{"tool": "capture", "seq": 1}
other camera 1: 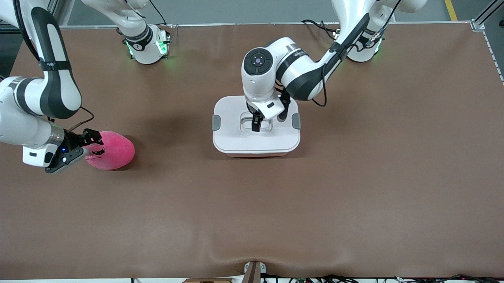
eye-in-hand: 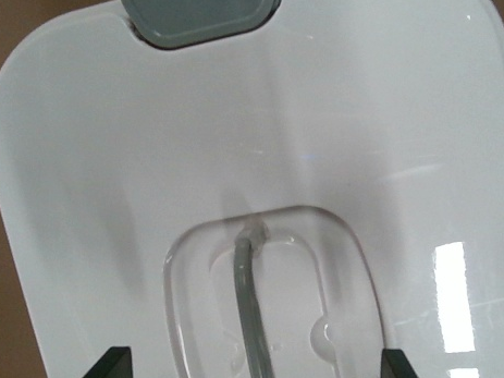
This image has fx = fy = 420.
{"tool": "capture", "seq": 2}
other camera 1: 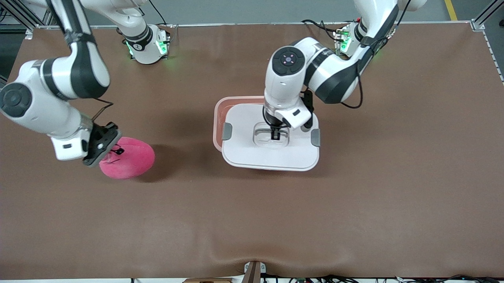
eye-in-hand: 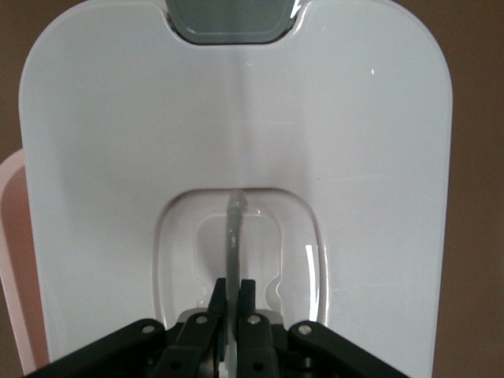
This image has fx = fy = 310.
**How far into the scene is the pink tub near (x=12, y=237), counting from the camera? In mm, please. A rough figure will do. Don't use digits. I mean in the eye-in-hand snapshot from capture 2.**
Two hundred thirty-eight millimetres.

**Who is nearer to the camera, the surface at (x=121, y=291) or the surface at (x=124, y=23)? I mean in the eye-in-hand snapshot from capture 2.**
The surface at (x=124, y=23).

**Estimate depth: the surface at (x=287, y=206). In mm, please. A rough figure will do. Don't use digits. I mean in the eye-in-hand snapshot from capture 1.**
One hundred eighty millimetres.

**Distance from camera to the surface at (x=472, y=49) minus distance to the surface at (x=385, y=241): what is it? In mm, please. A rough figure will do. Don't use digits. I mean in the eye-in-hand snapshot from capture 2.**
Two hundred seven millimetres.

